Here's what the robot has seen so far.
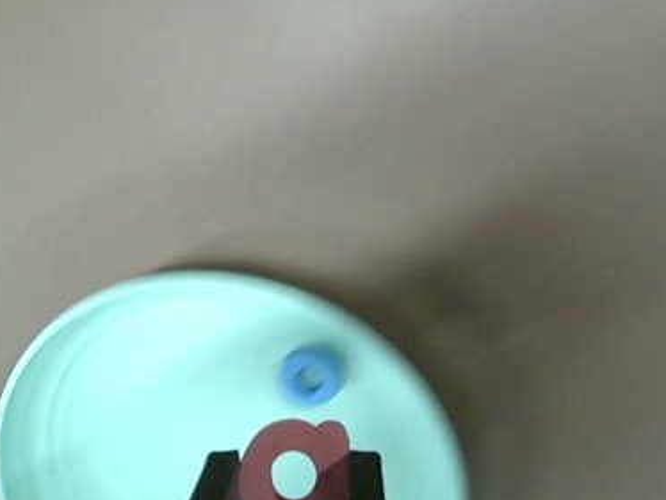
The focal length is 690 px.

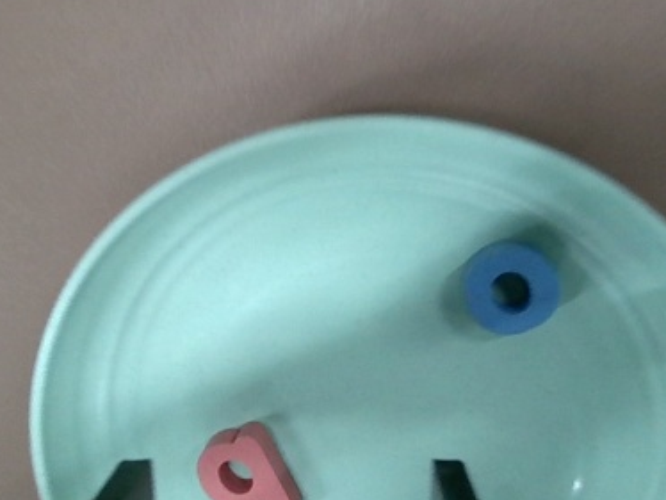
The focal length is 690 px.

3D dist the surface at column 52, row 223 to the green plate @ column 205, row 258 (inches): 2.0
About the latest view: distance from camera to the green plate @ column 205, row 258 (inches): 7.5
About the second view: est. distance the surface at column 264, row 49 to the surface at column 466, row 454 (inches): 5.1
